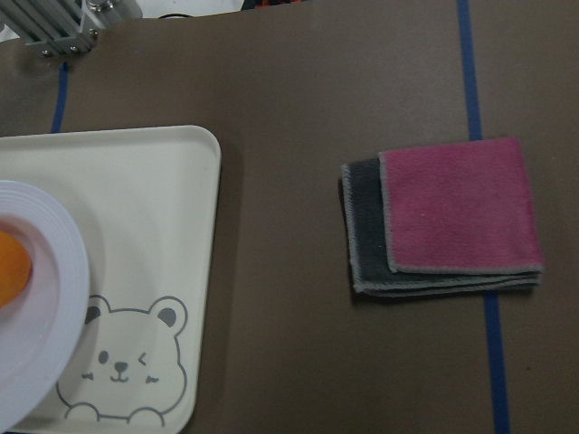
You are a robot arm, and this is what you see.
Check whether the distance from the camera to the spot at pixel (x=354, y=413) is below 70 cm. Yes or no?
Yes
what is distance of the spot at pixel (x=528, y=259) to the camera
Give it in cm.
30 cm
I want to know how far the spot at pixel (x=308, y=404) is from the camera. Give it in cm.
31 cm
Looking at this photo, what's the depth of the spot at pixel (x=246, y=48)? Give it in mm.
411 mm
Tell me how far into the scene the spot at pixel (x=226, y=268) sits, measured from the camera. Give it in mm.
349 mm
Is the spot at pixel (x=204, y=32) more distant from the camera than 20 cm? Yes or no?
Yes
